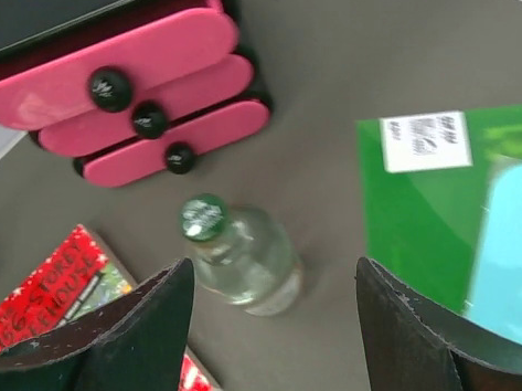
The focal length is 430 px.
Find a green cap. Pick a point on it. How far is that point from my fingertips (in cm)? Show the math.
Where the fingertips would meet: pixel (274, 268), depth ≈ 14.9 cm
Green cap: pixel (203, 213), depth ≈ 22.1 cm
Forward = object depth - fingertip depth = 22.1 - 14.9 = 7.2 cm
Right of the fingertips ≈ -3.8 cm
Down from the fingertips ≈ -1.8 cm
Total distance = √(forward² + right² + down²) = √(7.2² + (-3.8)² + (-1.8)²) = 8.3 cm
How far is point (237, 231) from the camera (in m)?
0.24
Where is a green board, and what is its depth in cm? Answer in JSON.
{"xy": [424, 215], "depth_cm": 36.7}
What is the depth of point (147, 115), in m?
0.33
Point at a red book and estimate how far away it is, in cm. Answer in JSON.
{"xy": [81, 277], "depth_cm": 38.4}
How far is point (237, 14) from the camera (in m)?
0.29
